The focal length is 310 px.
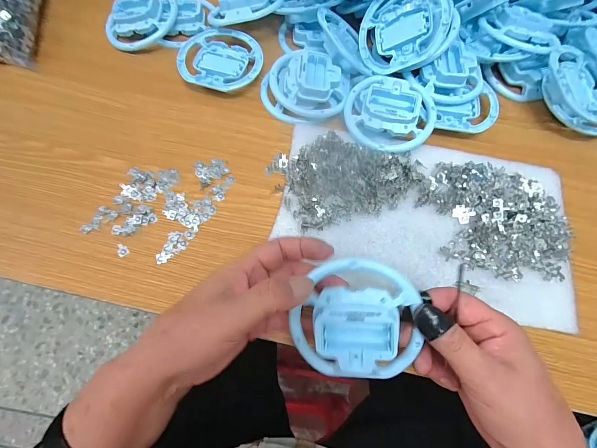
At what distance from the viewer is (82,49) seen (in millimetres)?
435

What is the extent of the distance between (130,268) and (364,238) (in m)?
0.24

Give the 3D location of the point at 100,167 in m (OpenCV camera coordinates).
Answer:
(-0.233, -0.067, 0.365)

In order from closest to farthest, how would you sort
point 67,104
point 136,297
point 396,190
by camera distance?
point 136,297, point 396,190, point 67,104

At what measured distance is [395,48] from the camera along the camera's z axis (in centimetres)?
38.4

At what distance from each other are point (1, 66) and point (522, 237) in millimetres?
663

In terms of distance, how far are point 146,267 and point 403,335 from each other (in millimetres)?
250

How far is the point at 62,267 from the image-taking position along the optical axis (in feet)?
1.03

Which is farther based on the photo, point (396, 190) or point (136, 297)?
point (396, 190)

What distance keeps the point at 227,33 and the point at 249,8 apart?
0.143ft

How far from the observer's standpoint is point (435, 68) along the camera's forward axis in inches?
14.89

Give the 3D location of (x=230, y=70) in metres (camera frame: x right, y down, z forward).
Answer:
(-0.087, -0.198, 0.399)

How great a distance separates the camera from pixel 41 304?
1093mm

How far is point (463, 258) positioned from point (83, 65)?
53.8 centimetres

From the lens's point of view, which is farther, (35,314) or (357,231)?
(35,314)

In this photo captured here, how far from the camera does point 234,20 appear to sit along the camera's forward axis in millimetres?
401

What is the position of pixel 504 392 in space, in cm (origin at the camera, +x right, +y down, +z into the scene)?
(13.4, 10.9, 20.1)

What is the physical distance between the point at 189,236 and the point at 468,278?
0.29m

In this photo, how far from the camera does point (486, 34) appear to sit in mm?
414

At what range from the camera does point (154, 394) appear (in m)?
0.21

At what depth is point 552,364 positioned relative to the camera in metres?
0.29

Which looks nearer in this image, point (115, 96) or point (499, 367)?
point (499, 367)

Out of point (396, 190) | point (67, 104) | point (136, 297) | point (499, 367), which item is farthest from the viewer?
point (67, 104)
